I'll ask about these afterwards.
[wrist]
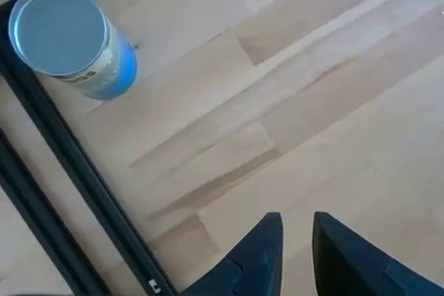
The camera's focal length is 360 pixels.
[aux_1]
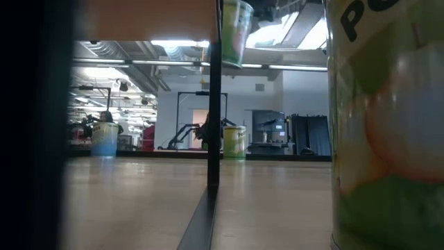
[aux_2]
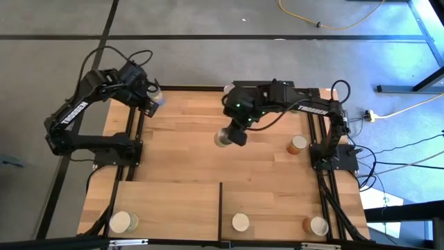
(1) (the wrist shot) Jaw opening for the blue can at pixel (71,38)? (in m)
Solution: 0.063 m
